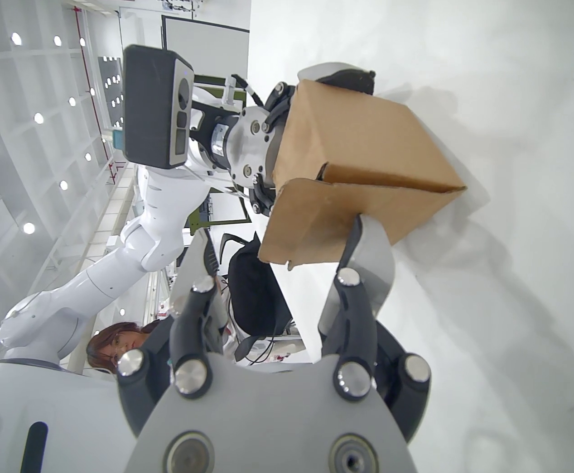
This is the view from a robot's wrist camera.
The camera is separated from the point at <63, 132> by 4081 mm.
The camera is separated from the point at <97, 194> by 5192 mm.
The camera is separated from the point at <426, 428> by 173 mm.
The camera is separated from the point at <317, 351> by 350 mm.
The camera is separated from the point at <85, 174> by 4866 mm.
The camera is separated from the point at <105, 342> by 806 mm.
